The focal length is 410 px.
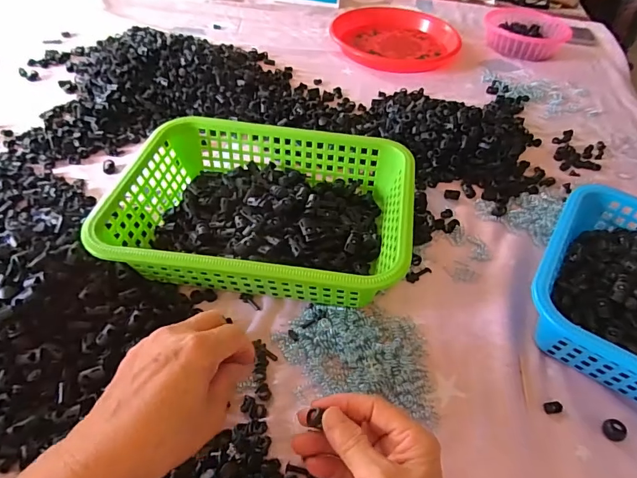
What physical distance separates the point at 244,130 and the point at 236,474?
0.37 m

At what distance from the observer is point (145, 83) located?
0.65 m

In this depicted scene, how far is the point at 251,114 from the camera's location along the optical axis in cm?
62.2

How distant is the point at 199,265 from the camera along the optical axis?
402 mm

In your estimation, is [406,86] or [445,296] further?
[406,86]

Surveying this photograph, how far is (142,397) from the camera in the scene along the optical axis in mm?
247

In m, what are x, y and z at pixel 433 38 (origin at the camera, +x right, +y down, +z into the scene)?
(0.236, -0.408, 0.840)

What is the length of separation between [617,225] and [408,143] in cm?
27.4

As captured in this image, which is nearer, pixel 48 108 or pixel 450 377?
pixel 450 377

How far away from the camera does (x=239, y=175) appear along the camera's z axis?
0.51 metres

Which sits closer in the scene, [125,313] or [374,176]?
[125,313]

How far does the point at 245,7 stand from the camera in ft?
3.07

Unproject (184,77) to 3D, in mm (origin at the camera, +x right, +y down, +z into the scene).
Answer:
(-201, -244, 648)

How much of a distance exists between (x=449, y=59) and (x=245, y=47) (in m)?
0.39

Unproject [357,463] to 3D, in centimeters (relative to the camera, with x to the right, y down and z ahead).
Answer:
(2.5, 14.0, 25.5)

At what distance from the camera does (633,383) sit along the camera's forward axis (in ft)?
1.11

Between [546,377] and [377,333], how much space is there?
163 mm

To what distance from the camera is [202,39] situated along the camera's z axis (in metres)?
0.82

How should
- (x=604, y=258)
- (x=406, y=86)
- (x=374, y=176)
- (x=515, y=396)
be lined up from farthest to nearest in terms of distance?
(x=406, y=86)
(x=374, y=176)
(x=604, y=258)
(x=515, y=396)

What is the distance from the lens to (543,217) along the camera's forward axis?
0.51 meters

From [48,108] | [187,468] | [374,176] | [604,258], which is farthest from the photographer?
[48,108]

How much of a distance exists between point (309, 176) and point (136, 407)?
0.34 meters

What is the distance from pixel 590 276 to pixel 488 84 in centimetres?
46.4
